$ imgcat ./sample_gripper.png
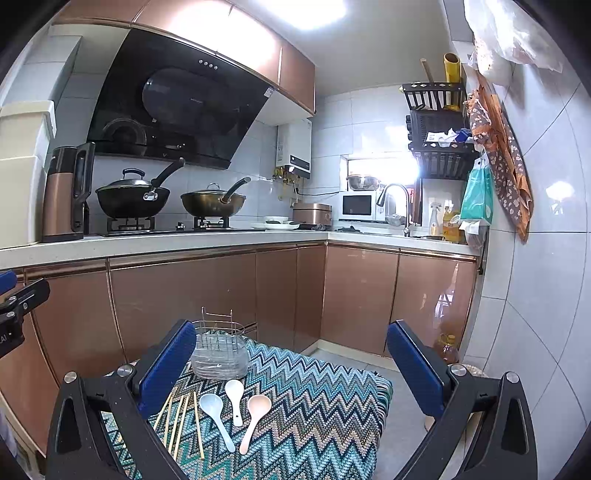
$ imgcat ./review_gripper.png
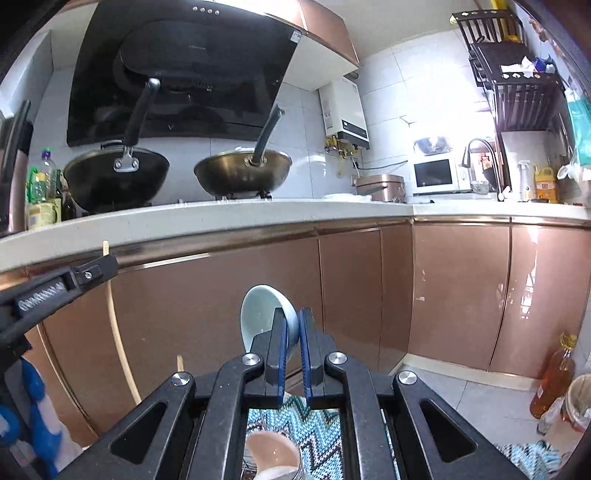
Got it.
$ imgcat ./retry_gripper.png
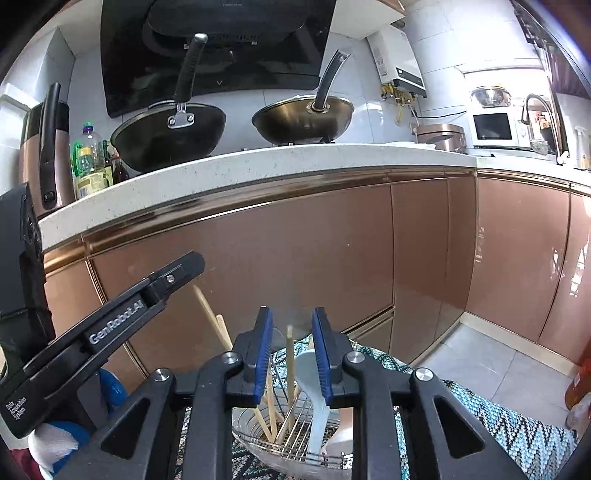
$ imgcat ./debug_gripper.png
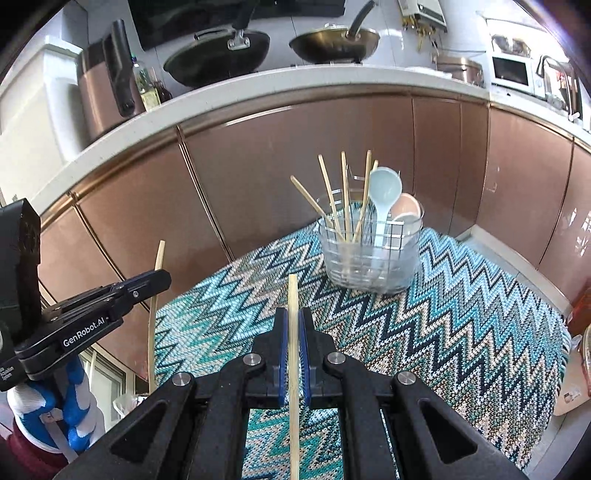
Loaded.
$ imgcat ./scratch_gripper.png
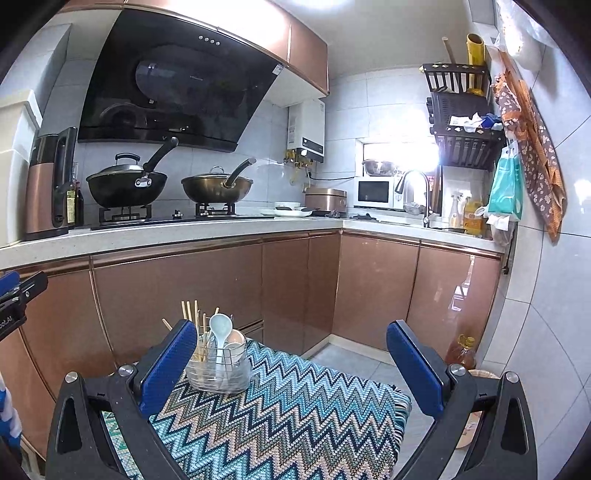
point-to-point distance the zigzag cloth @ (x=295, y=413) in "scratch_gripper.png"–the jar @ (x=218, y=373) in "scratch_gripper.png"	18 cm
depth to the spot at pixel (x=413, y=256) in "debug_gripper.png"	28 cm
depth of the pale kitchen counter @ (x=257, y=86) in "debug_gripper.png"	31 cm
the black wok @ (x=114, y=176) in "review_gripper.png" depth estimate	37 cm
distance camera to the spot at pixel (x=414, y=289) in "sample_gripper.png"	109 cm
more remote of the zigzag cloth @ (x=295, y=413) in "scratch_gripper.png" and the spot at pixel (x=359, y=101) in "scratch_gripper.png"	The spot at pixel (x=359, y=101) in "scratch_gripper.png"
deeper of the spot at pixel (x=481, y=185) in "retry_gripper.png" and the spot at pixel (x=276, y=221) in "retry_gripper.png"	The spot at pixel (x=481, y=185) in "retry_gripper.png"
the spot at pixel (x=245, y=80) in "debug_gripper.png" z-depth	30 cm
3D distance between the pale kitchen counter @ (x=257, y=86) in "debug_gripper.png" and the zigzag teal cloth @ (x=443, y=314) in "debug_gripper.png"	48 cm
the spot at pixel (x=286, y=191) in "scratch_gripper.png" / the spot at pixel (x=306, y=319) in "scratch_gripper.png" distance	100 cm
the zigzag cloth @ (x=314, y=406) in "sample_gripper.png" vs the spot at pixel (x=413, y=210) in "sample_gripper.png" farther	The spot at pixel (x=413, y=210) in "sample_gripper.png"
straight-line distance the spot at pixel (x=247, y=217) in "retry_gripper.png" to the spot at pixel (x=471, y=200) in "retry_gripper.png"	84 cm
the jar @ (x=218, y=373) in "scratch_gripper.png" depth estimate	40 cm
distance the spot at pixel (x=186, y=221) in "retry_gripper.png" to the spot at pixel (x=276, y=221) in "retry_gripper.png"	13 cm
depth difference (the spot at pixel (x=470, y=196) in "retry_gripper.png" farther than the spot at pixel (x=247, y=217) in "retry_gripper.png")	31 cm
